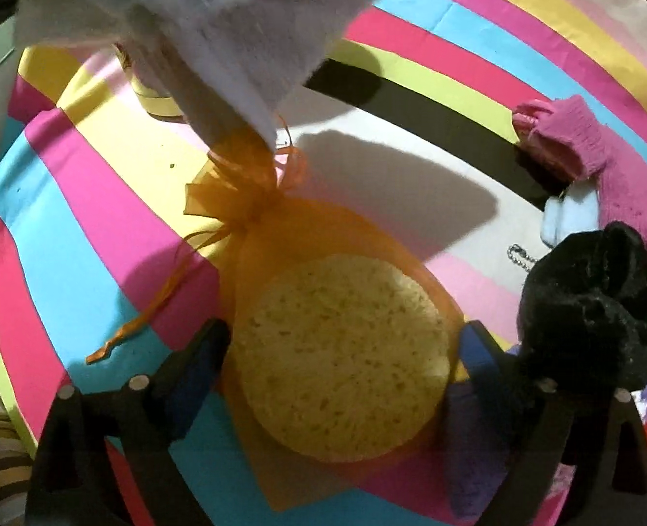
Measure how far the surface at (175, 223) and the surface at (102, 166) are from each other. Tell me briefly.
Best guess: 0.091 meters.
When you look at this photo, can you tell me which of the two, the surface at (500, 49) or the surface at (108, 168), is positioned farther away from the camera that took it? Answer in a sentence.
The farther one is the surface at (500, 49).
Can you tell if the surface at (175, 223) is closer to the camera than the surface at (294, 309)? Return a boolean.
False
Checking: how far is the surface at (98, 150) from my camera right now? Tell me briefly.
0.161 meters.
